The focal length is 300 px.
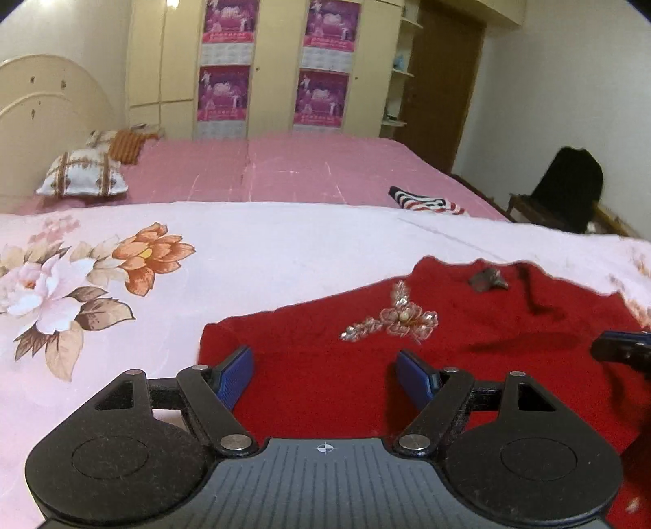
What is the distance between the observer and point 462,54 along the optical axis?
2.26 metres

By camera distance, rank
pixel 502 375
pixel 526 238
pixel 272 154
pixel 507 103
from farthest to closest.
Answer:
1. pixel 507 103
2. pixel 272 154
3. pixel 526 238
4. pixel 502 375

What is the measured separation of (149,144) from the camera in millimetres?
1446

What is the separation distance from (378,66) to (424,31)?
2.921 ft

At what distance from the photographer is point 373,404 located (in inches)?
5.40

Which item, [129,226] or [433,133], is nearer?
[129,226]

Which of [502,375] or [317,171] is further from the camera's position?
[317,171]

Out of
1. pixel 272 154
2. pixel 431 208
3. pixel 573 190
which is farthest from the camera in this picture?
pixel 573 190

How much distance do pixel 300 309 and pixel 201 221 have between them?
0.14 metres

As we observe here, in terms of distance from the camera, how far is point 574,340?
180 millimetres

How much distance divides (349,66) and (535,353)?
2.44 metres

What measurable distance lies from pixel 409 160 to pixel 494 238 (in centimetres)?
129.7

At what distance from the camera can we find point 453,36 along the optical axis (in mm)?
2111

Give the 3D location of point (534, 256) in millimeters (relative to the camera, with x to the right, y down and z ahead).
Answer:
(246, -35, 305)

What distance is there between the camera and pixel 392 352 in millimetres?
164

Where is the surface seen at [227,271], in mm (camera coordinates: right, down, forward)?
(-70, -10, 206)

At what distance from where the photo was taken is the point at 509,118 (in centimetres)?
228.9

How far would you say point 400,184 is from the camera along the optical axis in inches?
43.54

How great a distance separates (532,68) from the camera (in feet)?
5.87

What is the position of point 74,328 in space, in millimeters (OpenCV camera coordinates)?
(-160, 27, 142)

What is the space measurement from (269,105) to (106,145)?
128.1 centimetres

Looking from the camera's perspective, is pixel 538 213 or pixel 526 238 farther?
pixel 538 213

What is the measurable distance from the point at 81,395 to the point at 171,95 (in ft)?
7.82
